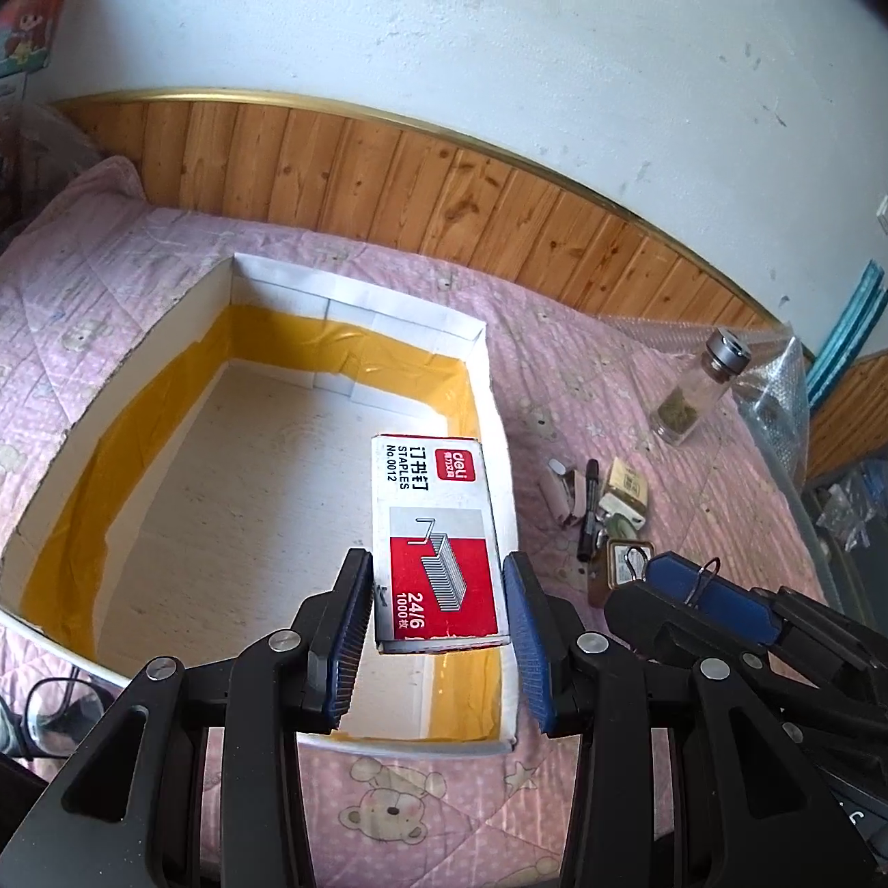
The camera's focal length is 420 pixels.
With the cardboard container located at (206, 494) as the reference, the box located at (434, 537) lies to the right in the picture.
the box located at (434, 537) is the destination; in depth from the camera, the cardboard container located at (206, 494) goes closer
